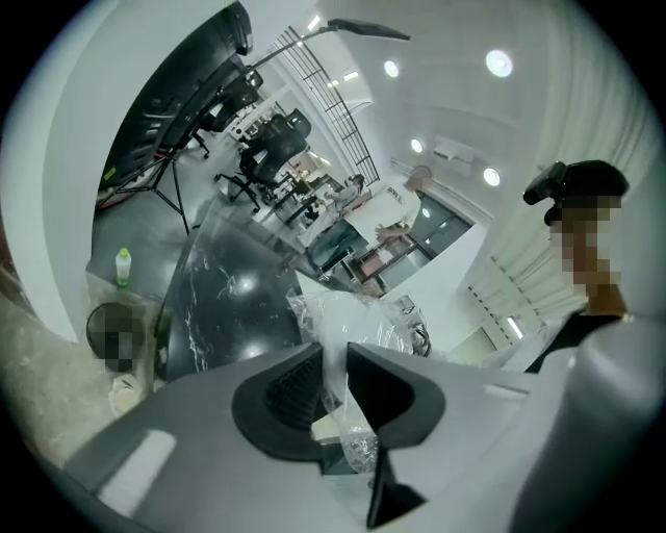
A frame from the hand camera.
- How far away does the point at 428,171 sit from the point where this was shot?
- The point at 428,171 sits about 122.2 cm away.
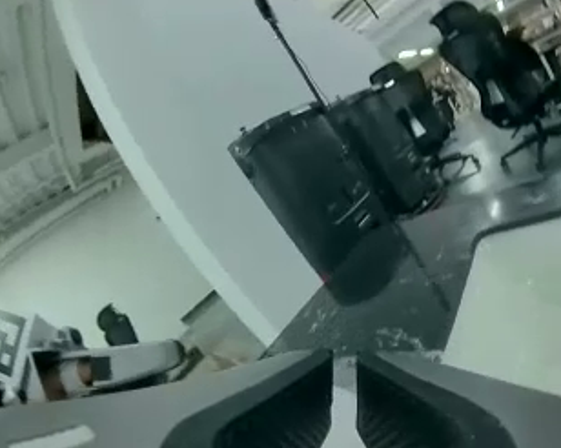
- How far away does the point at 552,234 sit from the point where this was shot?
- The point at 552,234 sits about 20.7 cm away.
